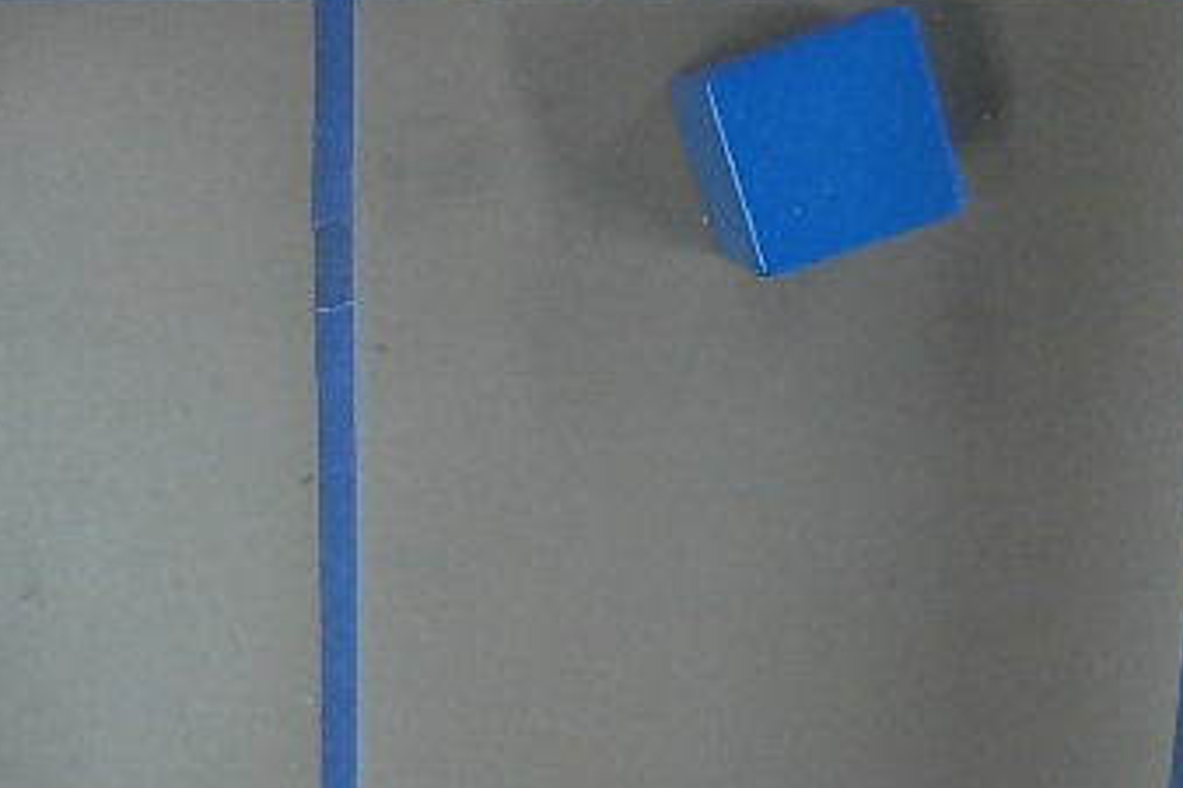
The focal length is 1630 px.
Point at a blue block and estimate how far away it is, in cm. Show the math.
Position in the image: (817, 138)
Edges: (786, 44), (854, 247)
Span in pixels = sqrt((854 - 786)^2 + (247 - 44)^2) = 214 px
Physical span ≈ 4.8 cm
Depth = focal length * physical span / span in pixels = 1630 * 4.8 / 214 = 36.6 cm
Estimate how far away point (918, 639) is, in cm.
44.6
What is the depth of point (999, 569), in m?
0.442
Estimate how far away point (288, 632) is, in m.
0.444
